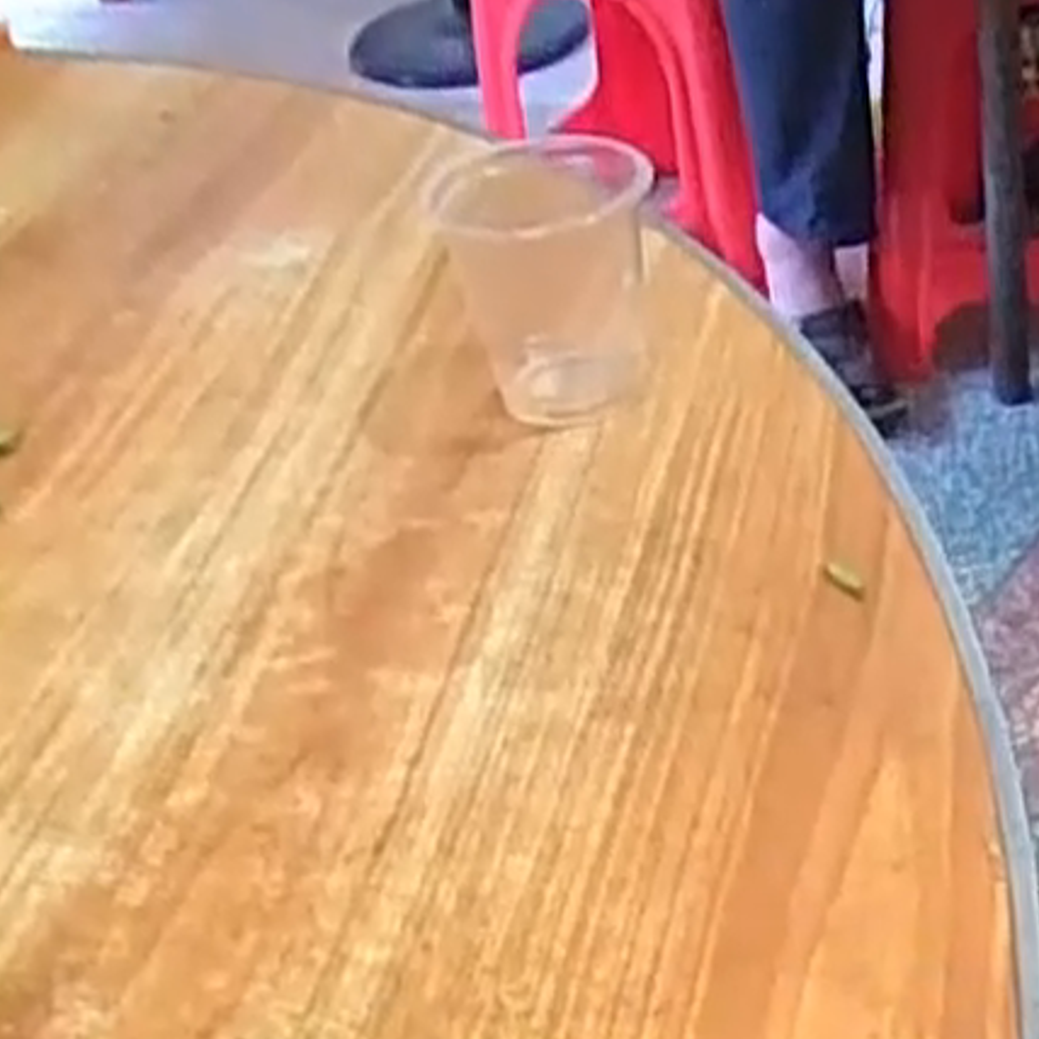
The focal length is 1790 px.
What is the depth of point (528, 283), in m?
0.501
